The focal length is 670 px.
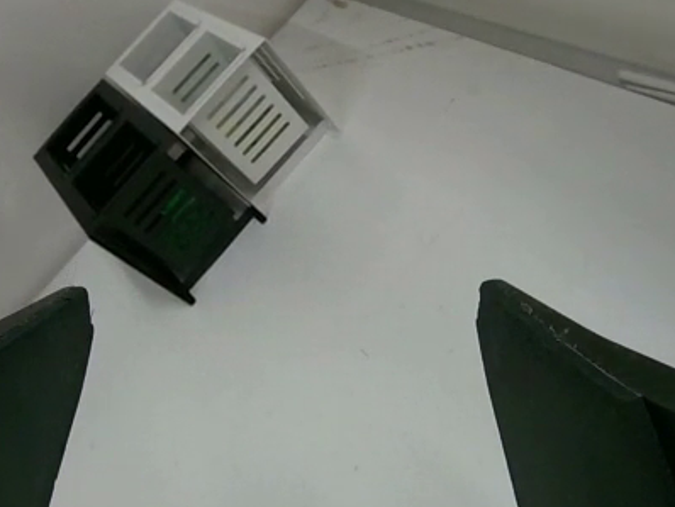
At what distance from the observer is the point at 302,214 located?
60.5 centimetres

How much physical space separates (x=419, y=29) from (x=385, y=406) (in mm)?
373

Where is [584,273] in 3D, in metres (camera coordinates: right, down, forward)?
(0.160, 0.013, 0.444)

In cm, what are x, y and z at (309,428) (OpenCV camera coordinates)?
(-2.1, 12.6, 49.2)

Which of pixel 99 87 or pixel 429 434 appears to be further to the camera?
pixel 99 87

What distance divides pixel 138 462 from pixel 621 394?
0.538 metres

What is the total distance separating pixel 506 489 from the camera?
0.405 m

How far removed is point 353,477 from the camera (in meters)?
0.456

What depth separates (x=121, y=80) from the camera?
0.630 metres

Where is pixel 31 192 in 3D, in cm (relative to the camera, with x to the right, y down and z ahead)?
(-33.5, -6.7, 71.3)

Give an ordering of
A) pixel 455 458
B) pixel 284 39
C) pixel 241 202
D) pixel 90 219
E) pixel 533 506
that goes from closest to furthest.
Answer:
1. pixel 533 506
2. pixel 455 458
3. pixel 90 219
4. pixel 241 202
5. pixel 284 39

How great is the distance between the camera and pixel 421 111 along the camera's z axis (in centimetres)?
59.4

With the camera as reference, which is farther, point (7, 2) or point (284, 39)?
point (284, 39)

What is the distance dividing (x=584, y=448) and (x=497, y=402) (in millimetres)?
41

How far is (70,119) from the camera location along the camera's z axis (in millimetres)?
648

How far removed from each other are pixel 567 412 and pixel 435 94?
20.59 inches

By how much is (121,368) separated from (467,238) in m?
0.345

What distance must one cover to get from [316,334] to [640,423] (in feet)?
1.494

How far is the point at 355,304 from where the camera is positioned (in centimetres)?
52.6

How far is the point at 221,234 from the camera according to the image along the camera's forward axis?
0.618 meters

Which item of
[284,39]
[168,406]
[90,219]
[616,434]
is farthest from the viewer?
[284,39]

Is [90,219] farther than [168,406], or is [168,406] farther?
[168,406]

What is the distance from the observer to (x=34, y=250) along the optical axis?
74.8 cm
